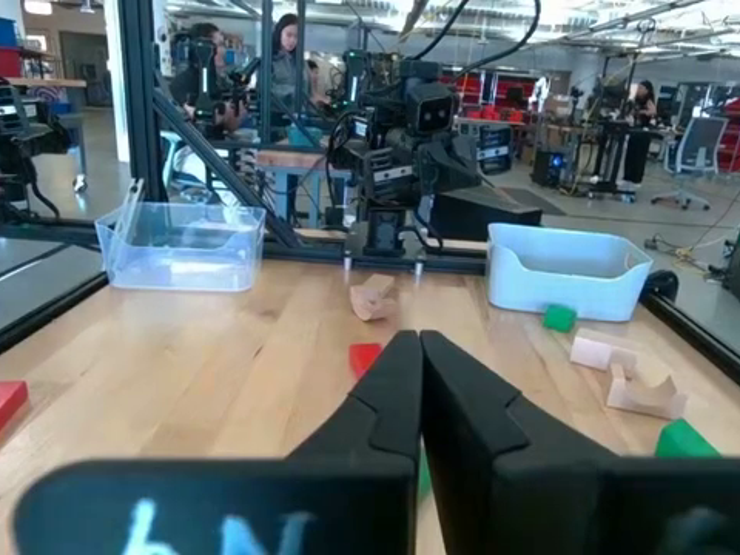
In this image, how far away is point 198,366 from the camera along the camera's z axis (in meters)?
0.468

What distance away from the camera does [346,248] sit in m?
0.762

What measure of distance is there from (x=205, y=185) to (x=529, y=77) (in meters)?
4.942

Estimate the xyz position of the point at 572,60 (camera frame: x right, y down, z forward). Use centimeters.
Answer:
(200.6, -214.4, 486.0)

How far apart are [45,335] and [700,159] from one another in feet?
19.062

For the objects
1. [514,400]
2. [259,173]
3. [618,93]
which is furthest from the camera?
[618,93]

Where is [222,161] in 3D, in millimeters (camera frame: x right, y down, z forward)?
(-218, -172, 735)

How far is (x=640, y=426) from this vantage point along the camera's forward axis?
421 mm

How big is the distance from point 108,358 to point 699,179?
6.083 m

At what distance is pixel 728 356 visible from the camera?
52.2 centimetres

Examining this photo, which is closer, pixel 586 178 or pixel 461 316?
pixel 461 316

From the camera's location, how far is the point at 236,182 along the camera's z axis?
739mm

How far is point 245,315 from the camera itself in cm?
58.0

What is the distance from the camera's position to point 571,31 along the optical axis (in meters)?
4.747

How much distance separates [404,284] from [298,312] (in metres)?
0.181

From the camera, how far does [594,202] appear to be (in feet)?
16.598

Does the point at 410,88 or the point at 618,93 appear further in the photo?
the point at 618,93

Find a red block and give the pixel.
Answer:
(366, 356)
